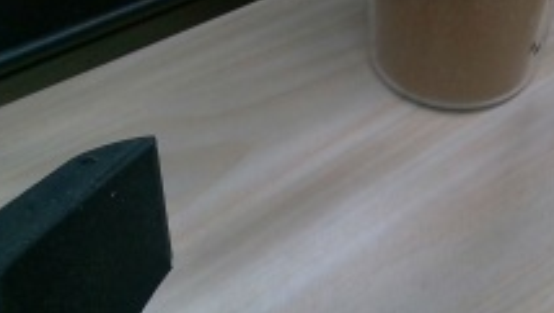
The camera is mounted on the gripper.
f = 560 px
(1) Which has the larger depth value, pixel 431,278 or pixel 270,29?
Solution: pixel 270,29
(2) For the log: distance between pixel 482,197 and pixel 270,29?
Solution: 5.0 inches
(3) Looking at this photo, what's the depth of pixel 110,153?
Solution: 3.5 inches
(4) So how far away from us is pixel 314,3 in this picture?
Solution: 10.7 inches
